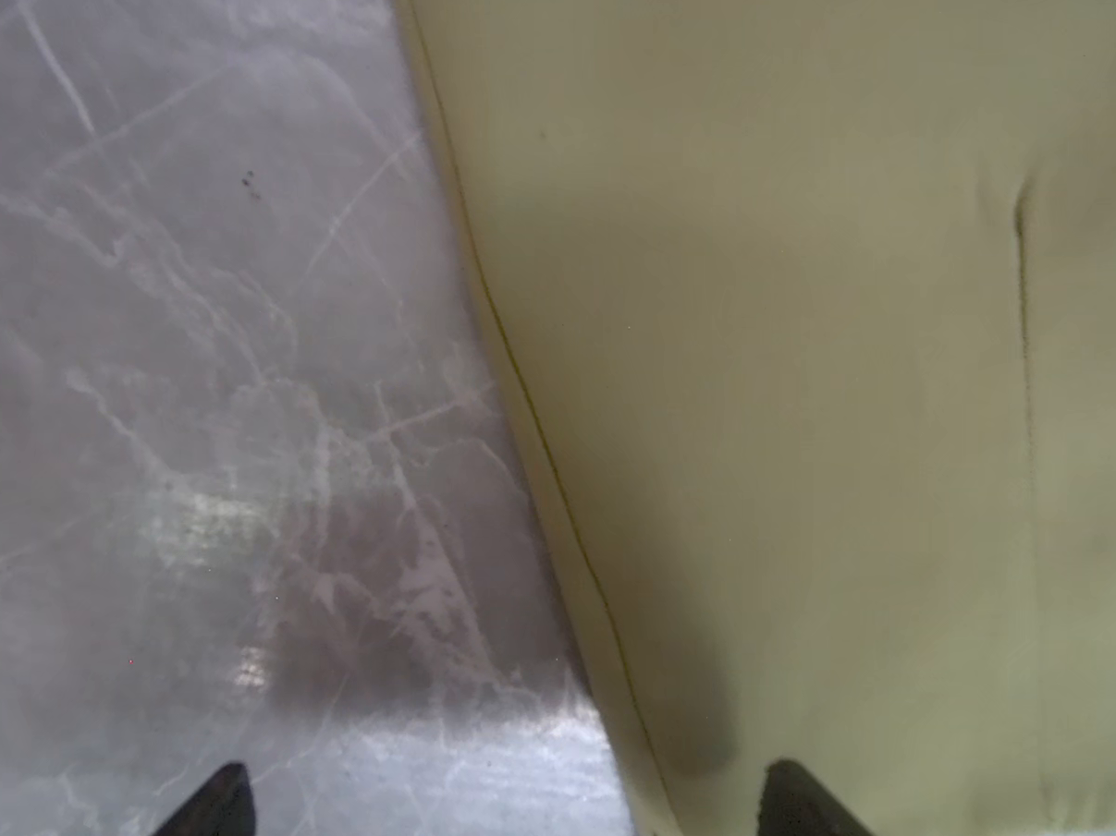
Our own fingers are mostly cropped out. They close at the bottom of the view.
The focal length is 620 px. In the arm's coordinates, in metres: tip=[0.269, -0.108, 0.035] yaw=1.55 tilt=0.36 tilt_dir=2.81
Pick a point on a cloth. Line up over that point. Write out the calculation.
Cloth: at (938, 203)
Going straight down, the gripper lands at: (503, 717)
Offset right in the image ≈ 0.076 m
Offset up in the image ≈ 0.087 m
Image right, in the arm's axes = (cos(yaw), sin(yaw)) = (cos(1.55), sin(1.55)) = (0.021, 1.000)
Image up, in the arm's axes = (-sin(yaw), cos(yaw)) = (-1.000, 0.021)
Move = offset right · image right + offset up · image up = 0.076 · (0.021, 1.000) + 0.087 · (-1.000, 0.021) = (-0.085, 0.078) m
Goal = tip + move = (0.269, -0.108) + (-0.085, 0.078) = (0.184, -0.030) m
Length of the move = √((-0.085)² + 0.078²) = 0.115 m
Lined up to begin with (within 0.02 m)? 0.115 ≥ 0.02, so no
